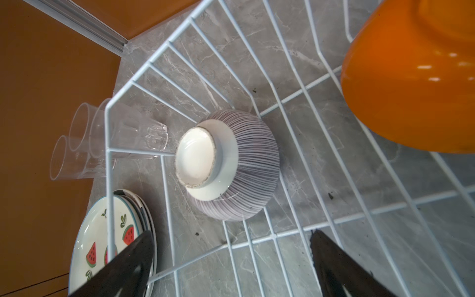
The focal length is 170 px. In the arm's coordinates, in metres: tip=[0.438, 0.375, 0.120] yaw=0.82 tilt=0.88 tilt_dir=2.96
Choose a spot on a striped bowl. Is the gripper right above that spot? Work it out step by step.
Striped bowl: at (246, 196)
Where the gripper would land: (281, 215)
Gap right in the picture ≈ -0.011 m
Gap up in the picture ≈ 0.019 m
Picture right, in the arm's axes = (cos(yaw), sin(yaw)) = (cos(0.82), sin(0.82)) = (0.682, 0.731)
Picture up, in the arm's axes = (-sin(yaw), cos(yaw)) = (-0.731, 0.682)
Move = gap right × picture right + gap up × picture up = -0.011 × (0.682, 0.731) + 0.019 × (-0.731, 0.682) = (-0.021, 0.005) m
Target = tip + move = (0.438, 0.375) + (-0.021, 0.005) = (0.417, 0.380) m
Distance to move = √((-0.021)² + 0.005²) = 0.022 m
Lined up (within 0.02 m)? 0.022 ≥ 0.02, so no
